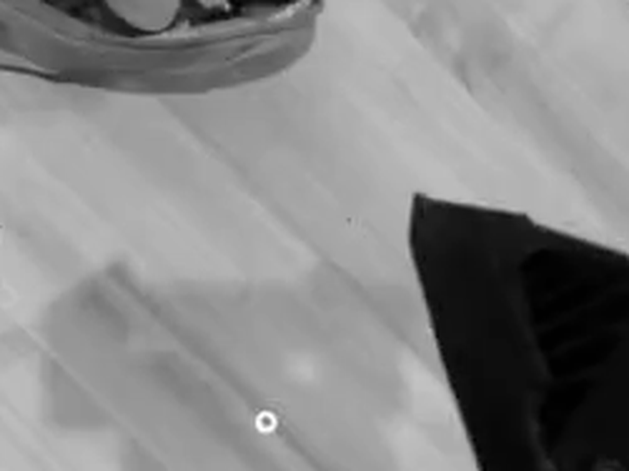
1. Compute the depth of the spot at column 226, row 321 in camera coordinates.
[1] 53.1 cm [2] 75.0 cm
1
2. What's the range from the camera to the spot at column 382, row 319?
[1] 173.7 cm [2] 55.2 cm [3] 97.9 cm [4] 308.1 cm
2
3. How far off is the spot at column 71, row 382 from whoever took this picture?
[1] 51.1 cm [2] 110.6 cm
1
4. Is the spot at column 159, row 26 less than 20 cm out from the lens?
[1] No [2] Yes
1
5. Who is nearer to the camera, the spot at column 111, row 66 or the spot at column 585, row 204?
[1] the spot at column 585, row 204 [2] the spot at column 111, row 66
2
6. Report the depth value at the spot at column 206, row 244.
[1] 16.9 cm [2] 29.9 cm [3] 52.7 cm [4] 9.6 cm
3
